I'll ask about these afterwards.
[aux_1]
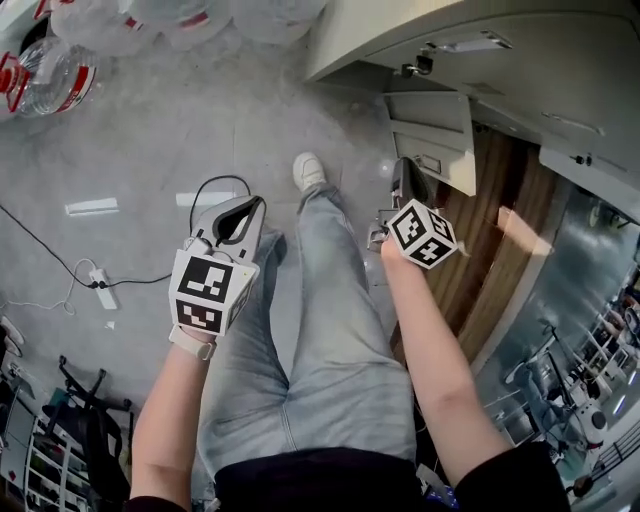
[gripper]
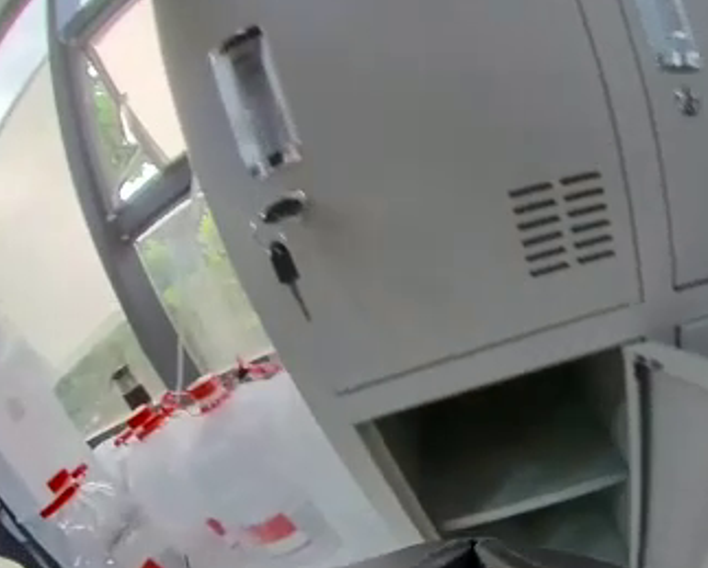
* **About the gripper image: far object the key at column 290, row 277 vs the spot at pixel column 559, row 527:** The spot at pixel column 559, row 527
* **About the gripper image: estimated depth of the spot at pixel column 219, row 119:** 25.1 centimeters
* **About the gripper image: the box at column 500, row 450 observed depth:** 40.8 centimeters
